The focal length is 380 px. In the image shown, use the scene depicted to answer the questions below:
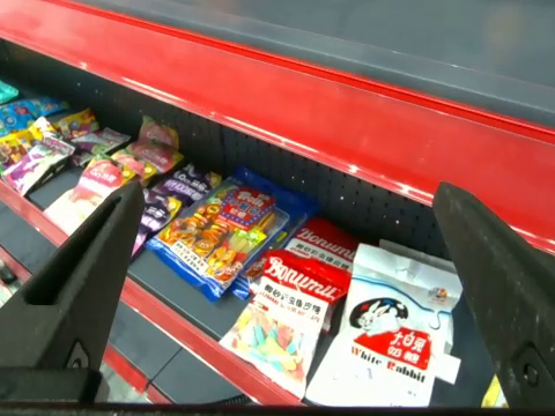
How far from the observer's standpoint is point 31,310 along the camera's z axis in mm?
74

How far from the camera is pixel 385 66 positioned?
163mm

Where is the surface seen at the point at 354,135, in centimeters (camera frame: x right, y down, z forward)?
(3.3, -3.1, 16.7)

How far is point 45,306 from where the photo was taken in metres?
0.07

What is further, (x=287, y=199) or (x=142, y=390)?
(x=142, y=390)

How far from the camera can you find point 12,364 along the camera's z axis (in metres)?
0.06

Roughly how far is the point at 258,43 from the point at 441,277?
0.45 metres

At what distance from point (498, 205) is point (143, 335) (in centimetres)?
97.0

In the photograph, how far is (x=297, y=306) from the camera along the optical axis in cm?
50.8

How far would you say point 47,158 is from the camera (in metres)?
0.76

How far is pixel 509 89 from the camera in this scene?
0.496 feet

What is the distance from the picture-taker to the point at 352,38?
0.599 ft

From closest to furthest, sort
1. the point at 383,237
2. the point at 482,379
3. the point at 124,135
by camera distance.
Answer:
the point at 482,379 → the point at 383,237 → the point at 124,135

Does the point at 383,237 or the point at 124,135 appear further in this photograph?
the point at 124,135

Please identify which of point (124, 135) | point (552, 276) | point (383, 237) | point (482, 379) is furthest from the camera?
point (124, 135)

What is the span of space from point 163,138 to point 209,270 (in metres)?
0.41

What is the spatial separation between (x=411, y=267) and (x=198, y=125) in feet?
1.59

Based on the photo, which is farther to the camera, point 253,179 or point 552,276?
point 253,179

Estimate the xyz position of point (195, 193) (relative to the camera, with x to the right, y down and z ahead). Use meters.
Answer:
(-0.152, -0.027, 0.710)

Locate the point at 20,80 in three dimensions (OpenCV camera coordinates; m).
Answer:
(-0.754, -0.376, 1.083)

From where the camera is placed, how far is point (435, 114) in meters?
0.15

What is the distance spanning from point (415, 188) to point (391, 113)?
32 mm

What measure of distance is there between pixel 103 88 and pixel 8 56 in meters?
0.45
